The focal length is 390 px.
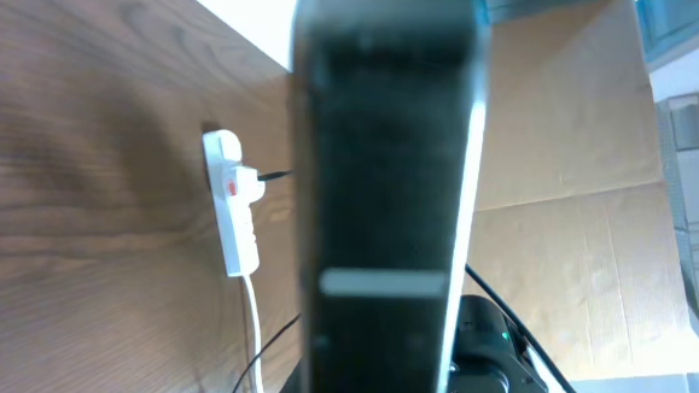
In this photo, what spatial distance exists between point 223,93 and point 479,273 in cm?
66.3

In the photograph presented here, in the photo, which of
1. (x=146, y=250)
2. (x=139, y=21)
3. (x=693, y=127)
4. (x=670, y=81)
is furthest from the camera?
(x=693, y=127)

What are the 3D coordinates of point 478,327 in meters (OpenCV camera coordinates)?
(0.097, 0.098, 0.287)

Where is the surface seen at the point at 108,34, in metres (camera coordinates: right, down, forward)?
(-0.250, -0.168, 0.416)

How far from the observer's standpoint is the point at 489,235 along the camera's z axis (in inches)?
35.13

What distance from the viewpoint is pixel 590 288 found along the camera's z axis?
836 millimetres

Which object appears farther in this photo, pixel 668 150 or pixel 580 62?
pixel 668 150

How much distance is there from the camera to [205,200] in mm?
537

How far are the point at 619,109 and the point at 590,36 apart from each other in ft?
0.556

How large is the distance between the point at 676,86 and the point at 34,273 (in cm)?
312.9

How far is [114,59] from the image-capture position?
0.417 meters

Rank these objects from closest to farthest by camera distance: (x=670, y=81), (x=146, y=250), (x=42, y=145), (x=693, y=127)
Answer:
(x=42, y=145), (x=146, y=250), (x=670, y=81), (x=693, y=127)

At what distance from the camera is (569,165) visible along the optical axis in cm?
84.6

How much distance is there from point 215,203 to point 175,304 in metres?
0.157

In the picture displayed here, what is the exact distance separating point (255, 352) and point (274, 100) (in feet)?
1.679

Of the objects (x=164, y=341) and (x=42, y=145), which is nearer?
(x=42, y=145)

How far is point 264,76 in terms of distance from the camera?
82.1 cm

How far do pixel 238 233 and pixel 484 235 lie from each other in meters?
0.579

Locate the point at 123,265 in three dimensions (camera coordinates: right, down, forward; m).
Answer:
(-0.217, 0.067, 0.383)

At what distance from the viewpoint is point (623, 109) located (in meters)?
0.812

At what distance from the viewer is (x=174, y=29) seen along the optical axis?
53.3cm

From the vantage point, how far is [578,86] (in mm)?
836

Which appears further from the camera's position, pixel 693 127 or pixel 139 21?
pixel 693 127
